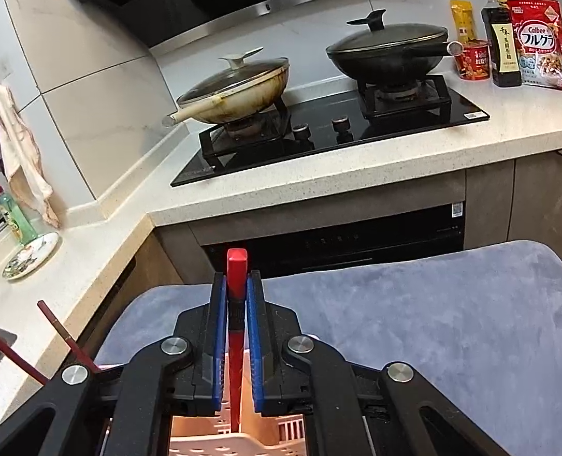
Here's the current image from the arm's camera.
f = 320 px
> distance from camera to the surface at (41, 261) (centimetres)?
62.0 centimetres
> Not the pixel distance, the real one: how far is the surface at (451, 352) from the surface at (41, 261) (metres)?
0.830 metres
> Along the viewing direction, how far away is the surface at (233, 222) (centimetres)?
66.8 centimetres
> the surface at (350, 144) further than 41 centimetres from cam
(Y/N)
Y
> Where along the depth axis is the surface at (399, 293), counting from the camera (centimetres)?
38.8 centimetres
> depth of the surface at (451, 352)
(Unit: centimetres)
29.6 centimetres
